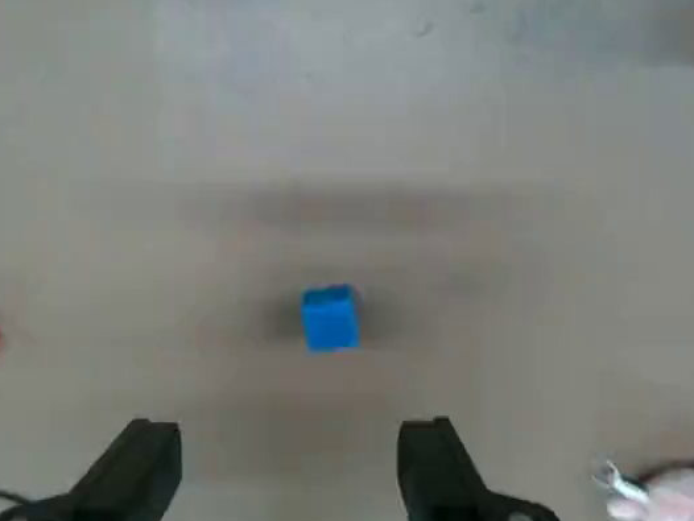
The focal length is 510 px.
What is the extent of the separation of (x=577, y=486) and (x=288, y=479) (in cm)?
25.2

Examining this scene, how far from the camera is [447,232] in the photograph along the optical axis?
1.253 ft

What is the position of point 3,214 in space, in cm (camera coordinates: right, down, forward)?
(-25.3, -3.4, 36.3)

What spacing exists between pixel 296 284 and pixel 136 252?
0.122 meters

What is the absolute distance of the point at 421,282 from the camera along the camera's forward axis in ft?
1.284

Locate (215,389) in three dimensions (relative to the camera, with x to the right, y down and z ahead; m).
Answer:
(-0.107, 0.105, 0.409)

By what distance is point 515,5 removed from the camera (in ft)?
1.117

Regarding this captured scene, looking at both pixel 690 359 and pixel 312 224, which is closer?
pixel 312 224

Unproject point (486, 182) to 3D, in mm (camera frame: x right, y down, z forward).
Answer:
(100, -56, 373)

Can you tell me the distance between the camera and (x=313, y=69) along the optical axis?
1.136ft

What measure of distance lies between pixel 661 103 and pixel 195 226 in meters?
0.340

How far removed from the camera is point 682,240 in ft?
1.279

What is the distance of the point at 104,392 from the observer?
0.406 m

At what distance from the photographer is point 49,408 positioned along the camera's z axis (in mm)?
408

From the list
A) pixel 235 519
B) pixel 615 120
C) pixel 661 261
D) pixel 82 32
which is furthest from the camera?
pixel 235 519

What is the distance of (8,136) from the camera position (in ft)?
1.146

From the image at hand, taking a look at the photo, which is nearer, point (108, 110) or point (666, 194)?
point (108, 110)

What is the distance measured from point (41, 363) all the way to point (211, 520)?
0.200 metres

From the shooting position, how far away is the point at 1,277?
376mm

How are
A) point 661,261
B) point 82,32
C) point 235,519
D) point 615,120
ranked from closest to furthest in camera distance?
point 82,32, point 615,120, point 661,261, point 235,519

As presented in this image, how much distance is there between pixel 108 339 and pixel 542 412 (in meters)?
0.358

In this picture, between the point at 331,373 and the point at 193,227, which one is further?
the point at 331,373

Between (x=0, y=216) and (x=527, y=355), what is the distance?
0.416m
